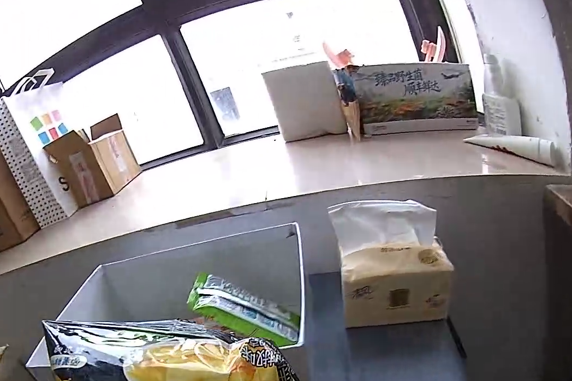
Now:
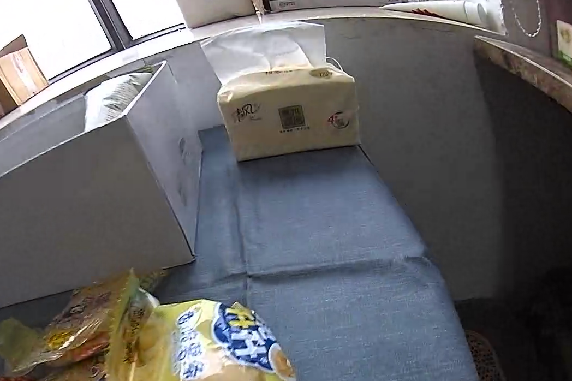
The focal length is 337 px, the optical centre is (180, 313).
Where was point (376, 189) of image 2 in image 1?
[455, 372]
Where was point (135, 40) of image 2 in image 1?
[227, 138]
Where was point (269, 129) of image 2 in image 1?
[379, 305]
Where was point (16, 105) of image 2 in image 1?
[112, 193]
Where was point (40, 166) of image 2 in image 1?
hidden
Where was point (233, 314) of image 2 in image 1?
out of view
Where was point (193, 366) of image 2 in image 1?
out of view
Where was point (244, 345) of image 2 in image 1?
out of view
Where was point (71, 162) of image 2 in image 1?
hidden
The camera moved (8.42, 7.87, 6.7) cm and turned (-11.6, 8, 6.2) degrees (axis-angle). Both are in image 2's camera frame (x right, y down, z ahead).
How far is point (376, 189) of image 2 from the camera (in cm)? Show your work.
Match in image 1: (455, 372)
Lens distortion: too large to triangulate
Estimated depth ≈ 23.1 cm
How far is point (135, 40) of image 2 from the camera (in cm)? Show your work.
Match in image 1: (227, 138)
Lens distortion: too large to triangulate
Estimated depth ≈ 71.3 cm
